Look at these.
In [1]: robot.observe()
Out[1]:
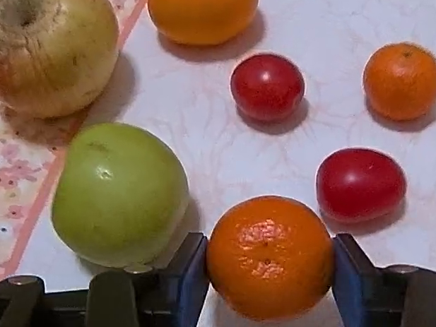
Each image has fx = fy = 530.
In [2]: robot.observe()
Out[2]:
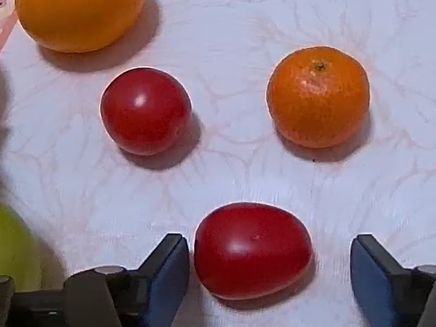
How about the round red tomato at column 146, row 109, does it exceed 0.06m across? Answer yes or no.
No
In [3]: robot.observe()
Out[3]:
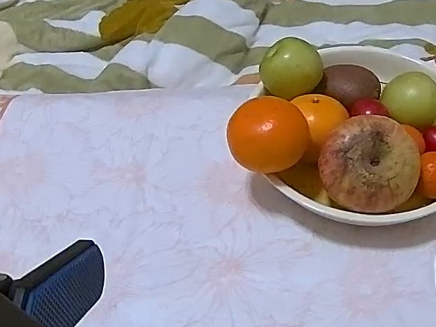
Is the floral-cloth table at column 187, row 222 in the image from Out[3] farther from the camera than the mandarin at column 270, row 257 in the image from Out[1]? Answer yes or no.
Yes
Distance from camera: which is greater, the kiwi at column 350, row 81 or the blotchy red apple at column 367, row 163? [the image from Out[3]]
The kiwi
